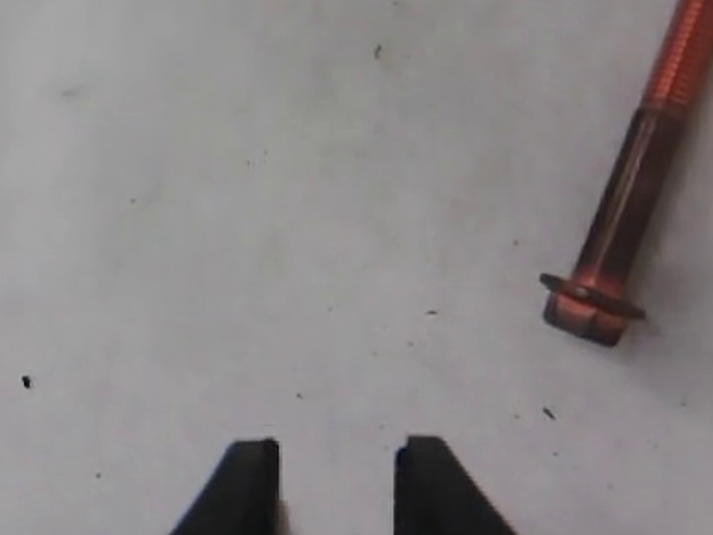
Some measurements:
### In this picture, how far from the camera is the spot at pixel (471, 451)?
~19.1cm.

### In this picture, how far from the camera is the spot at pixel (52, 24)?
~24.4cm.

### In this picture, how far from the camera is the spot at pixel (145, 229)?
~22.9cm.

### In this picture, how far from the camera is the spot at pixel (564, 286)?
~17.2cm.

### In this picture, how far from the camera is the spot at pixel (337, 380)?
~20.5cm.

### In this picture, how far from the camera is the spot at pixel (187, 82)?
~22.4cm.

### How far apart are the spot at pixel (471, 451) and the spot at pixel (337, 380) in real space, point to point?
~3.4cm.

